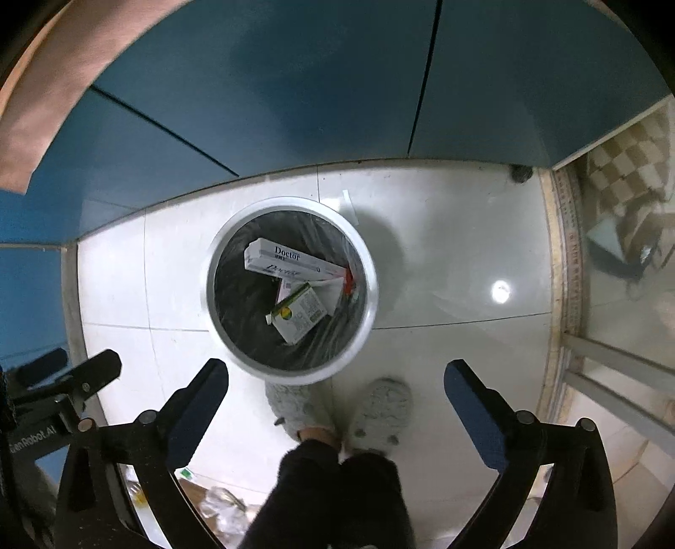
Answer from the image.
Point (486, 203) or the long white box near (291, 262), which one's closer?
The long white box near (291, 262) is the nearer one.
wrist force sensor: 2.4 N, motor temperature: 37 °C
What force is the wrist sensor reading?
The wrist force sensor is reading 2.4 N.
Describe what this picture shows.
Seen from above, a person in slippers stands on a pale tiled floor by a round bin holding small boxes, with cabinets behind it and black gripper fingers at the bottom of the view.
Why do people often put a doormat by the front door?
People put a doormat there so that shoes can be wiped clean before coming inside.
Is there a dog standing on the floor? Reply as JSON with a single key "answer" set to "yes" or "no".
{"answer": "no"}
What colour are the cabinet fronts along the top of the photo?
The cabinet fronts are blue.
